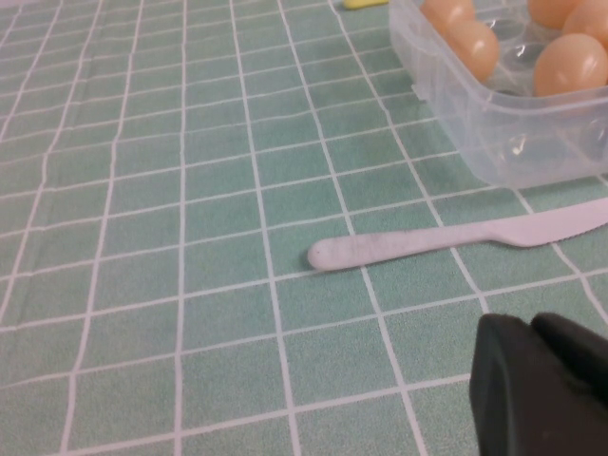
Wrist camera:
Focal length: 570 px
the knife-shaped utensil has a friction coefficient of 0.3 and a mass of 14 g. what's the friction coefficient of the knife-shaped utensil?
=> it's 0.3
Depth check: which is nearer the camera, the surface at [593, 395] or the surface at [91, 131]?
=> The surface at [593, 395].
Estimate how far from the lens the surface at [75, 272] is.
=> About 12.5 in.
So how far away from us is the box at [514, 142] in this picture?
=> Looks like 11.5 in.
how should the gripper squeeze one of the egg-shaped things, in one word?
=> gently
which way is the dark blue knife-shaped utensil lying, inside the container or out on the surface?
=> it's out on the surface, but it's pale pink rather than dark blue.
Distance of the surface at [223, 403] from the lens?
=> It's roughly 9.7 in from the lens.
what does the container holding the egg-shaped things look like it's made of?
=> it looks like it's made of see-through plastic.
